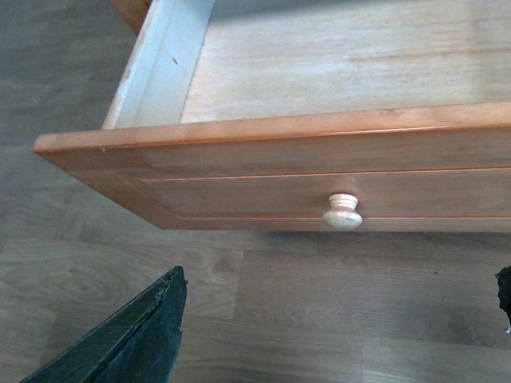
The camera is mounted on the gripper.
(1) Please estimate how far the round pale knob lies ahead of the gripper tips along its pointing axis. Roughly is fine.
Solution: 12 cm
(2) Is the drawer at [430, 87] further left than the gripper is?
Solution: no
(3) Before grasping the round pale knob, should you move the gripper right?
Solution: yes
(4) Robot self-check: advance 58 cm in gripper direction; still short of the drawer at [430, 87]?
Solution: no
